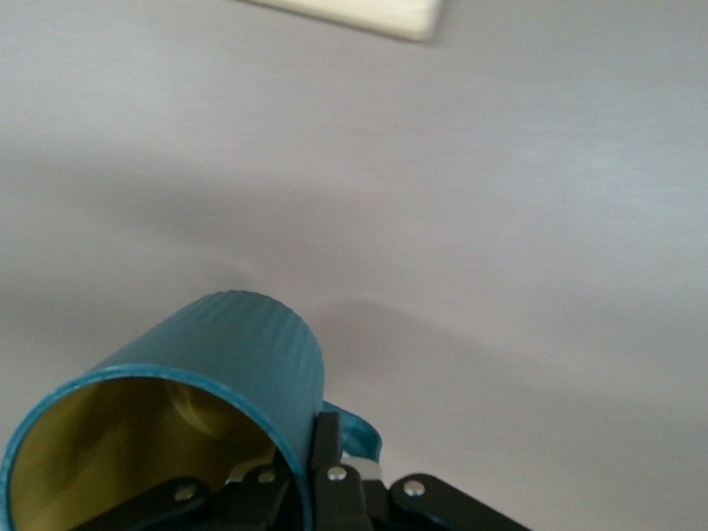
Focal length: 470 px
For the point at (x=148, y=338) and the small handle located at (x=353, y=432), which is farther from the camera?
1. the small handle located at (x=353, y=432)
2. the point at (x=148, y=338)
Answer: 1
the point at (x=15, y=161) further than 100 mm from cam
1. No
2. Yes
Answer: 2
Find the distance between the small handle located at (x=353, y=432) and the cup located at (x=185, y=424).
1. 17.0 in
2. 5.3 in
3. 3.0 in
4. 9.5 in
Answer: 3
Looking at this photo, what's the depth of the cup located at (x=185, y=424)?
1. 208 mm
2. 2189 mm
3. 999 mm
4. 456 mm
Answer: 1
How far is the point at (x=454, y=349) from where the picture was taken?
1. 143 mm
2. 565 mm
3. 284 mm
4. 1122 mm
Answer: 3
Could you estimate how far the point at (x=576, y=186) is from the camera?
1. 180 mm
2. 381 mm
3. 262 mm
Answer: 3
